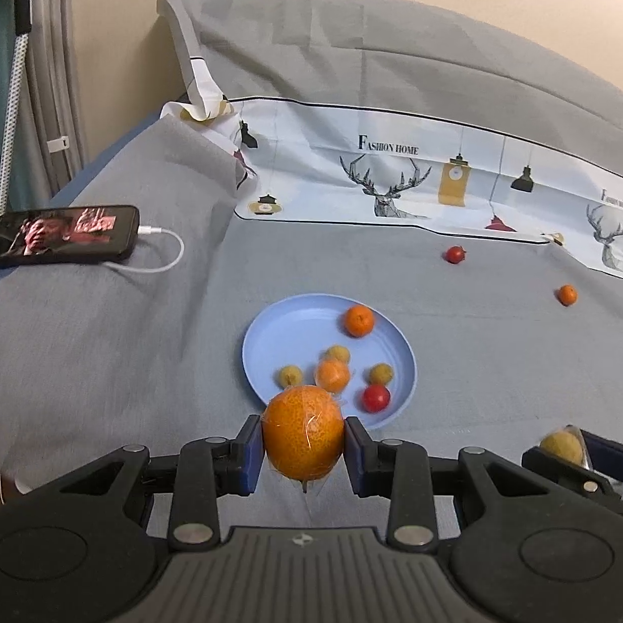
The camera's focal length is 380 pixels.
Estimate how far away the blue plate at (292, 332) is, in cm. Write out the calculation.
Actual size ≈ 19.9 cm
Edge pixels: (245, 335), (416, 379)
Size in the image = √((416 − 245)² + (379 − 335)²) = 177 px
Distance = focal length × actual size ÷ size in the image = 380 × 19.9 ÷ 177 = 42.7 cm
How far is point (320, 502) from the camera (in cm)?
32.8
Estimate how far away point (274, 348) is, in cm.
43.1
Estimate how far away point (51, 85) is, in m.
0.530
